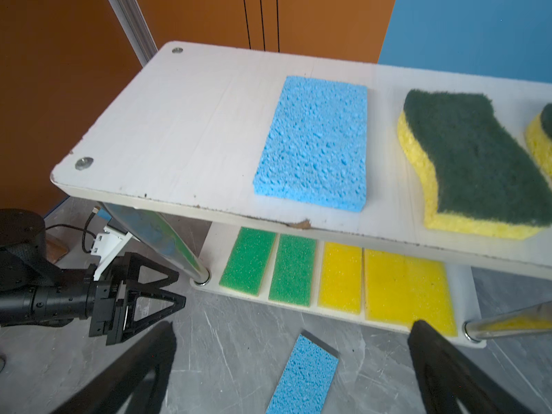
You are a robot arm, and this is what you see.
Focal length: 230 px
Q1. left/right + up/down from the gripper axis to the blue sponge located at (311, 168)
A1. 0.5 inches to the right and 1.3 inches up

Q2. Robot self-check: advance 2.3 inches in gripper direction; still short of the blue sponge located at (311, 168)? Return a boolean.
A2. true

